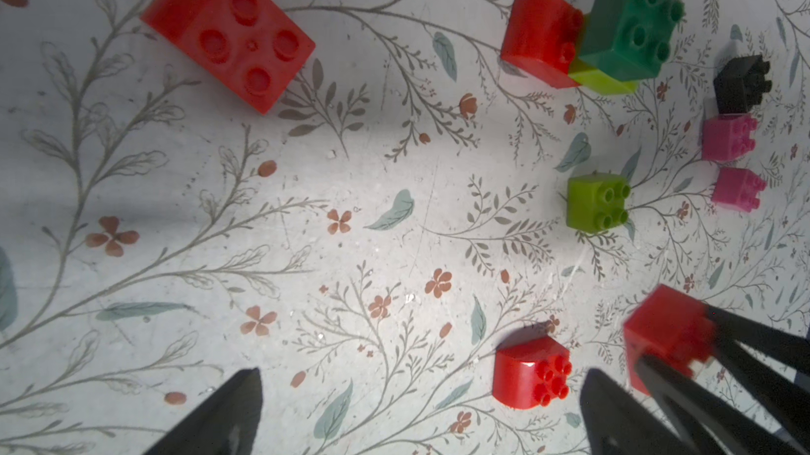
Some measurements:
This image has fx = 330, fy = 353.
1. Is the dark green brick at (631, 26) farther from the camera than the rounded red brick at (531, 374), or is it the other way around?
the rounded red brick
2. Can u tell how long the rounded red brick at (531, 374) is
5.3 centimetres
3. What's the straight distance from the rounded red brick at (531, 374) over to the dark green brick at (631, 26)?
18.7 centimetres
